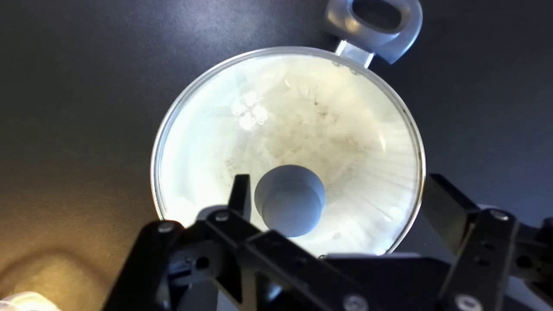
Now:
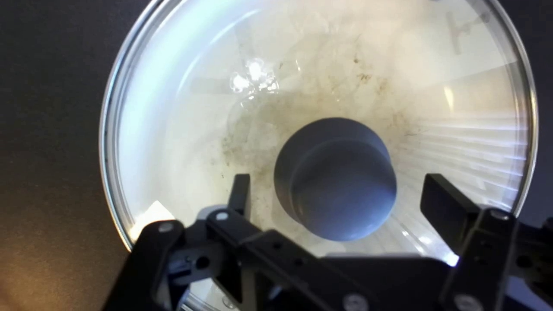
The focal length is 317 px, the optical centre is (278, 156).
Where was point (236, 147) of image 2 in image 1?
[236, 166]
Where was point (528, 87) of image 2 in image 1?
[416, 139]
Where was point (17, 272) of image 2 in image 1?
[96, 247]
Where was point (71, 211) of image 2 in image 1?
[129, 208]
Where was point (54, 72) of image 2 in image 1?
[112, 119]
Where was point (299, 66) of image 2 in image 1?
[277, 111]
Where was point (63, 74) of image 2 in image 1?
[118, 120]
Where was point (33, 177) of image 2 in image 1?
[103, 187]
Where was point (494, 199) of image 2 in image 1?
[401, 205]
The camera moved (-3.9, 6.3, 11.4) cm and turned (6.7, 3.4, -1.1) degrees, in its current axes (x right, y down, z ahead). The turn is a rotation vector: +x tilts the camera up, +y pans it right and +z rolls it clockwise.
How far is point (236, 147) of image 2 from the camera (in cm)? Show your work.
In image 1: (236, 166)
Lens distortion: small
Corrected for the turn = (236, 166) rotated by (-6.7, -3.4, 1.1) degrees = (216, 203)
Shift in y = 203 − 147 = 56 px
Pixels from centre = 203 − 156 = 47 px
Depth = (focal length × move down − pixels from centre × move ahead) ÷ shift = (317 × 6.3 − 47 × 11.4) ÷ 56 = (1997.1 − 535.8) ÷ 56 = 1461.3 ÷ 56 = 26.1 cm
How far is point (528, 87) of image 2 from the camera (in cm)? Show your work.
In image 1: (416, 139)
Lens distortion: small
Corrected for the turn = (416, 139) rotated by (-6.7, -3.4, 1.1) degrees = (394, 179)
Shift in x = 394 − 528 = -134 px
Pixels from centre = 394 − 278 = 116 px
Depth = (focal length × move right − pixels from centre × move ahead) ÷ shift = (317 × (-3.9) − 116 × 11.4) ÷ (-134) = (-1236.3 − 1322.4) ÷ (-134) = -2558.7 ÷ (-134) = 19.1 cm
